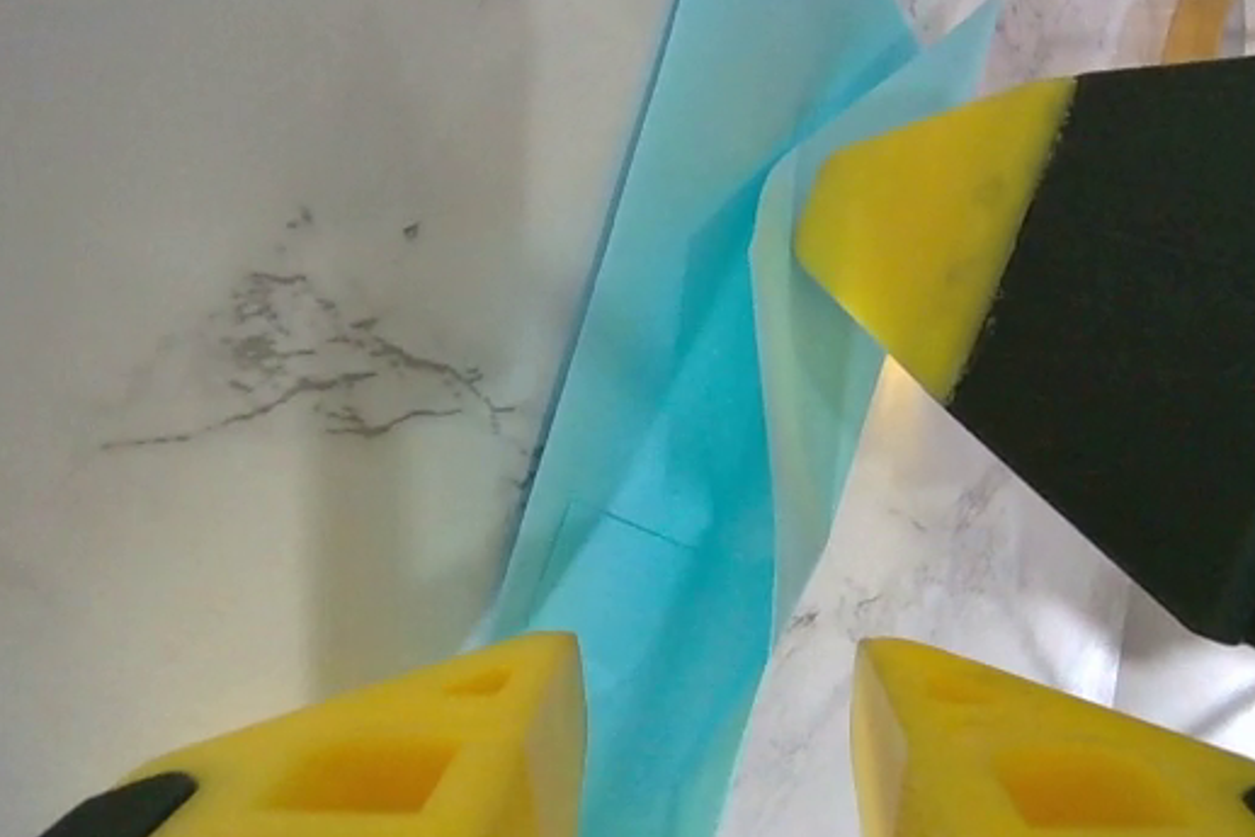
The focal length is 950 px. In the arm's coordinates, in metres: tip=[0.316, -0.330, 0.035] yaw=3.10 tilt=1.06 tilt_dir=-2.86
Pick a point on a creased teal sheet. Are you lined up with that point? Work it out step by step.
Creased teal sheet: pixel (717, 386)
Where the gripper would land if it went straight down: (539, 626)
Error right in the image ~ 0.034 m
Error up in the image ~ 0.021 m
Image right, in the arm's axes = (cos(yaw), sin(yaw)) = (cos(3.10), sin(3.10)) = (-0.999, 0.042)
Image up, in the arm's axes = (-sin(yaw), cos(yaw)) = (-0.042, -0.999)
Move = error right * image right + error up * image up = 0.034 * (-0.999, 0.042) + 0.021 * (-0.042, -0.999) = (-0.035, -0.020) m
New position = tip + move = (0.316, -0.330) + (-0.035, -0.020) = (0.281, -0.350) m
Distance to move = sqrt((-0.035)**2 + (-0.020)**2) = 0.040 m
Lined up (within 0.02 m)? 0.040 >= 0.02, so no
